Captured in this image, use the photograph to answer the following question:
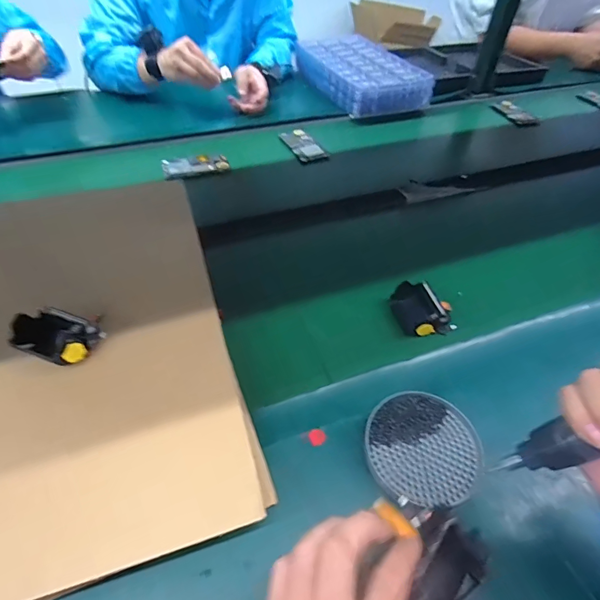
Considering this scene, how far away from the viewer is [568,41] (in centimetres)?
119.7

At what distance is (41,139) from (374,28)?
189.6 cm

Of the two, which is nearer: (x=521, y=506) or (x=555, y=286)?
(x=521, y=506)

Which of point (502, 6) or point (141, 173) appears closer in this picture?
point (141, 173)

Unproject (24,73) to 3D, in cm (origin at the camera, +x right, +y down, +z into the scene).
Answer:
(-54.9, -45.0, 79.7)

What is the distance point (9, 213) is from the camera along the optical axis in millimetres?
629

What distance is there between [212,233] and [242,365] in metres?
0.41

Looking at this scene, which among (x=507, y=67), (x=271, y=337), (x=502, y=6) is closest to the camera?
(x=271, y=337)

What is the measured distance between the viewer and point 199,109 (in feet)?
3.69

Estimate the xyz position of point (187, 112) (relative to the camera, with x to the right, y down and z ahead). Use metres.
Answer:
(-0.316, -0.525, 1.120)

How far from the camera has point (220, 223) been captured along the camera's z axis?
0.81m

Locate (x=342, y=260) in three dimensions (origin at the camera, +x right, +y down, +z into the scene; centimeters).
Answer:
(9.0, -8.4, 85.4)

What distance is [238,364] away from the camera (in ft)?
1.58

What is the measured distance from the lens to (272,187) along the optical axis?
0.81 metres

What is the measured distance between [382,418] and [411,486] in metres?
0.07

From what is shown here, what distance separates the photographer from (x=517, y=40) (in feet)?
4.29

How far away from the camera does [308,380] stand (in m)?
0.48

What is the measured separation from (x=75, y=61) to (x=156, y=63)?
305mm

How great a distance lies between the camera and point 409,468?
39.7 cm

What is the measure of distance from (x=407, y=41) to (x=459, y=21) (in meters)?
0.74

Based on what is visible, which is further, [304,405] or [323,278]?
[323,278]

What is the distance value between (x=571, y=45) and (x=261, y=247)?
1150 mm

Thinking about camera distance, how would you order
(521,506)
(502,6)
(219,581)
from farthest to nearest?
(502,6), (521,506), (219,581)
